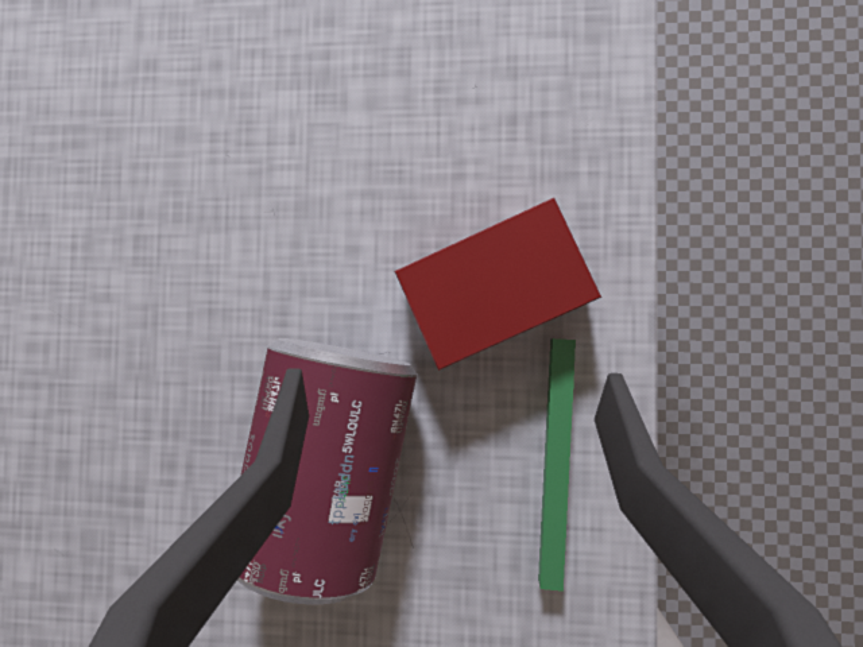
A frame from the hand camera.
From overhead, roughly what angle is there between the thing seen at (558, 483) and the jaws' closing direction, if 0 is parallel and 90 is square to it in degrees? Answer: About 87 degrees.
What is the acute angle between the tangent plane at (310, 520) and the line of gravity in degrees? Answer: About 77 degrees.
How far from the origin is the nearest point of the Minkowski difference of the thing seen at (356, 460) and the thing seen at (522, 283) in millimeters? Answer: About 11 mm.
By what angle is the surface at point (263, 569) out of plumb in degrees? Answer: About 79 degrees.
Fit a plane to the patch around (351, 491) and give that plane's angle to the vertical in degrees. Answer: About 53 degrees.
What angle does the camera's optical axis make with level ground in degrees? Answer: About 84 degrees.
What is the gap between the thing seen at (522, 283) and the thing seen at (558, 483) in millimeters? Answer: About 9 mm.
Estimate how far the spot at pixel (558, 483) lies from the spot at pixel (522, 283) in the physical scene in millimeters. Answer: About 106 mm.
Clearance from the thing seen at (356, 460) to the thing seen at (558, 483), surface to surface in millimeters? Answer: About 71 mm.
